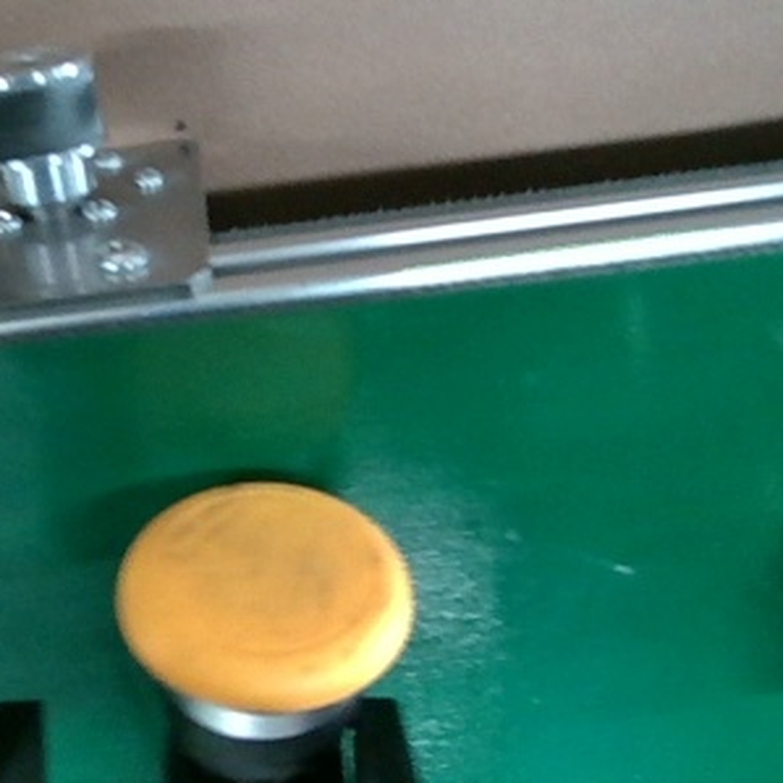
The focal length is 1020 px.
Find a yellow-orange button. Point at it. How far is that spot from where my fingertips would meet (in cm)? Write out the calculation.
Where the fingertips would meet: pixel (198, 754), depth ~ 16.4 cm
Yellow-orange button: pixel (263, 595), depth ~ 13.7 cm
Ahead = object depth - fingertip depth = 13.7 - 16.4 = -2.7 cm
Right of the fingertips ~ 1.0 cm
Down from the fingertips ~ -3.2 cm
Distance = sqrt(ahead**2 + right**2 + down**2) = sqrt((-2.7)**2 + 1.0**2 + (-3.2)**2) = 4.3 cm
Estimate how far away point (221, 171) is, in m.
0.201
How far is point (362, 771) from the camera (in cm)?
13.6
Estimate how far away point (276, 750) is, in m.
0.143
